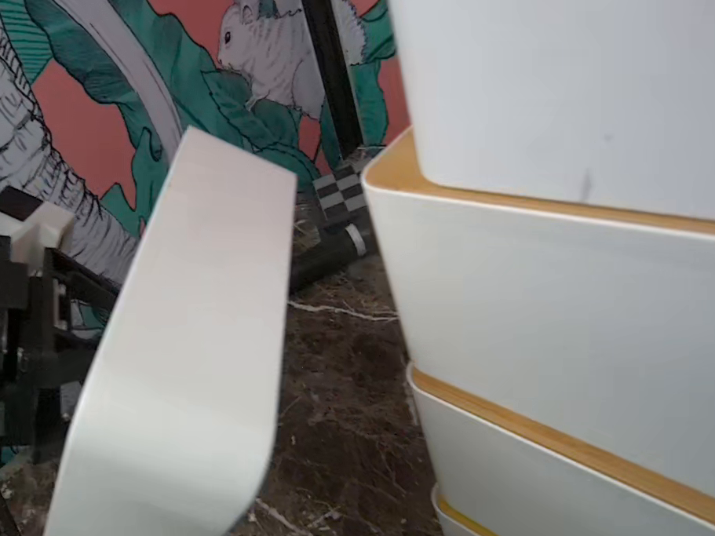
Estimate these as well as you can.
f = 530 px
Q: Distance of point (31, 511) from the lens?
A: 18.3 inches
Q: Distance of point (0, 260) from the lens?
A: 7.7 inches
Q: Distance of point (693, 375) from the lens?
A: 6.7 inches
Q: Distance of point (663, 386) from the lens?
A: 7.1 inches
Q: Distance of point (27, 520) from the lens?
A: 18.0 inches
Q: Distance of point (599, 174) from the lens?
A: 6.2 inches
